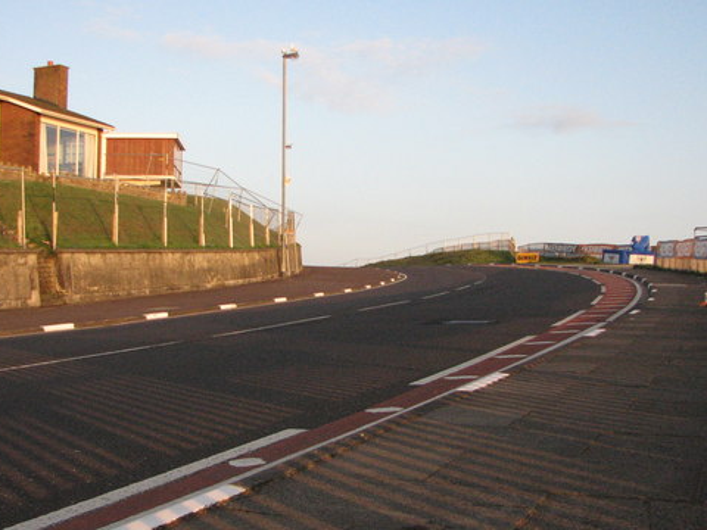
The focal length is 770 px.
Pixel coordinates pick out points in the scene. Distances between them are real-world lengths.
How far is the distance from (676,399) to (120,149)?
42.7 metres

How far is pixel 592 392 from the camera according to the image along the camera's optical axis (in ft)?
25.6

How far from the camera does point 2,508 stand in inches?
178

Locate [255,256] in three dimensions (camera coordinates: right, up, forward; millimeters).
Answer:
(-4253, 351, 33352)

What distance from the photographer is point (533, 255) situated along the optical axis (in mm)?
64659

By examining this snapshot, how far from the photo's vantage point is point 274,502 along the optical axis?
4391 mm

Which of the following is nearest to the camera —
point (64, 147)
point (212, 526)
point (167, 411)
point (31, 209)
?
point (212, 526)

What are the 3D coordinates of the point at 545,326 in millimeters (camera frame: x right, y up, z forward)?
(3848, -1224, 15368)

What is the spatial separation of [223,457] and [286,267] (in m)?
32.1

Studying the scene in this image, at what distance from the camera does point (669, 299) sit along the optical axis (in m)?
21.7

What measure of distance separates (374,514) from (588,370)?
18.8 feet

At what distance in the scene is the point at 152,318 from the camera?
59.1ft

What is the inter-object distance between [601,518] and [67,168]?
37641 millimetres

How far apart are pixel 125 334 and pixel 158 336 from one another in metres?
0.81

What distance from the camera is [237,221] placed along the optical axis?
35.9 metres

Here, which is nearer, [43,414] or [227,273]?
[43,414]

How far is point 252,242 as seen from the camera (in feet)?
114

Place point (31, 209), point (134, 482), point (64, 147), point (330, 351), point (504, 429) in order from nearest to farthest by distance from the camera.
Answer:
point (134, 482) → point (504, 429) → point (330, 351) → point (31, 209) → point (64, 147)

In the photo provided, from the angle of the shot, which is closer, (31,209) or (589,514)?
(589,514)

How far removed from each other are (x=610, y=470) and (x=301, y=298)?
69.6 ft

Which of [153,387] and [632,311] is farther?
[632,311]

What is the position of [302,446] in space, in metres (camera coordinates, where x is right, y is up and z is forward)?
(-0.38, -1.37, 5.77)

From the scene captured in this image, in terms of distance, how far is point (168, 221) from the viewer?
3430cm
